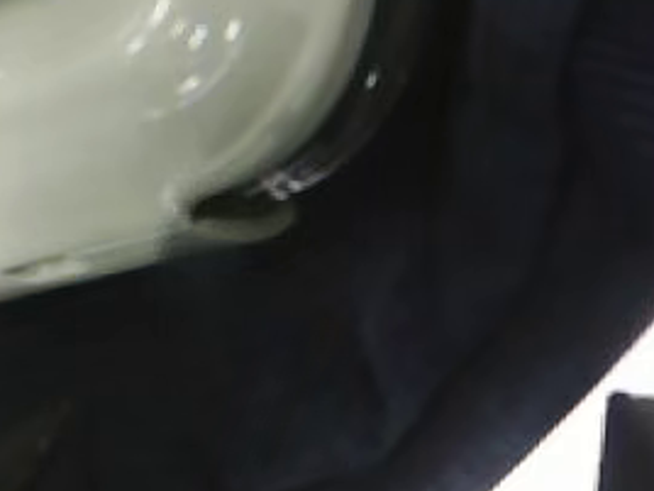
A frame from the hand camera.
<question>Find the distance between the spot at (62, 101) and the camera. Answer in cm.</question>
<answer>About 12.6 cm.</answer>
<question>Is distance camera to the spot at (323, 3) smaller than 20 cm?</question>
<answer>Yes.</answer>
<question>Let me know the depth of the spot at (267, 86). Answer in cm.</question>
<answer>About 12.0 cm.</answer>
<question>Measure the straight-line distance from the spot at (276, 306) to the spot at (323, 3). Answer in cm.</question>
<answer>About 5.0 cm.</answer>
<question>Determine the distance from the spot at (191, 216) to the spot at (235, 225). Answer in cm.</question>
<answer>About 0.6 cm.</answer>
<question>How far away from the viewer does the spot at (137, 203) sit? Answer in cm.</question>
<answer>About 13.0 cm.</answer>
